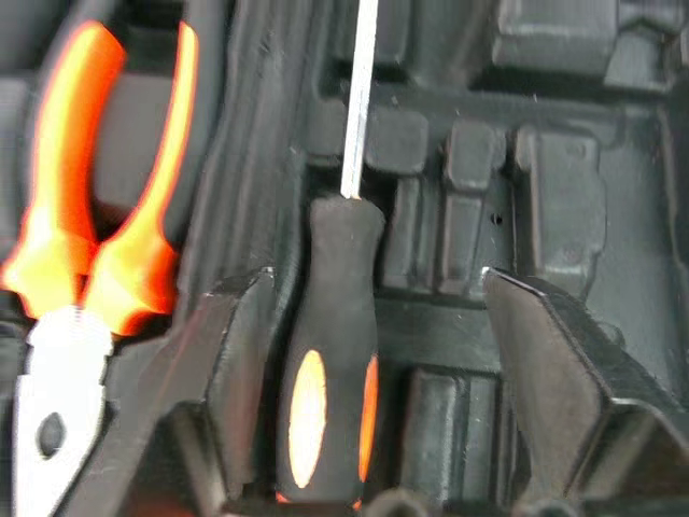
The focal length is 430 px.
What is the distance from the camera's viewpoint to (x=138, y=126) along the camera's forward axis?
0.124 meters

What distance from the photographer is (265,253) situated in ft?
0.351

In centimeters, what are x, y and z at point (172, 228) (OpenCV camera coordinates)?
(-4.5, -0.8, 11.1)

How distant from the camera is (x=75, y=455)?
10.2cm

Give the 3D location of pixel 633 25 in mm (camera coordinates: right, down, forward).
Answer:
(90, -73, 130)

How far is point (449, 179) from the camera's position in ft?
0.374

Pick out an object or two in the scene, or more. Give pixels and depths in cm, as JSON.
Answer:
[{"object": "black-and-orange-handled screwdriver", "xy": [328, 355], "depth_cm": 10.3}]

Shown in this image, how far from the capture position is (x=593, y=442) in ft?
0.209

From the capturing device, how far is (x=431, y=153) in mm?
121

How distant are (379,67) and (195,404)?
113 millimetres

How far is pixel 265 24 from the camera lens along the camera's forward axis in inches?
4.71

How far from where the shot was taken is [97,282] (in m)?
0.107

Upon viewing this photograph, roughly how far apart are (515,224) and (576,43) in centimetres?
5.7

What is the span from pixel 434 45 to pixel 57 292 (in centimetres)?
13.2

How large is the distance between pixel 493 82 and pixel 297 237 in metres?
0.080
